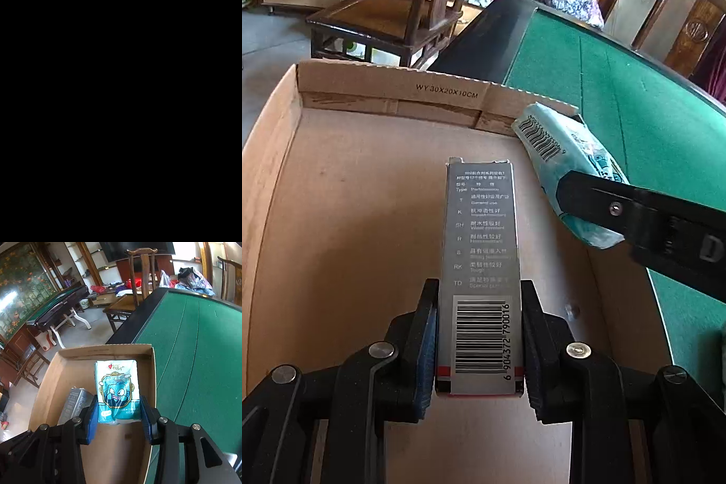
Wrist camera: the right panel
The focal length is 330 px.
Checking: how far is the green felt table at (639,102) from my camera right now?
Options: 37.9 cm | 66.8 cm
37.9 cm

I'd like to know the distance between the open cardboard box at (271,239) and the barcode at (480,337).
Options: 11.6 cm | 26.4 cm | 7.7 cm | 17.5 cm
11.6 cm

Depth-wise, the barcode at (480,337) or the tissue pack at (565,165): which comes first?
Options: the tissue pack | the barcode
the barcode

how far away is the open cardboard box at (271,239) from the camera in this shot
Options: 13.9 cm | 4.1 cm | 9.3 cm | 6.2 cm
13.9 cm

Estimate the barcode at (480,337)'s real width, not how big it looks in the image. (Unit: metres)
0.016 m

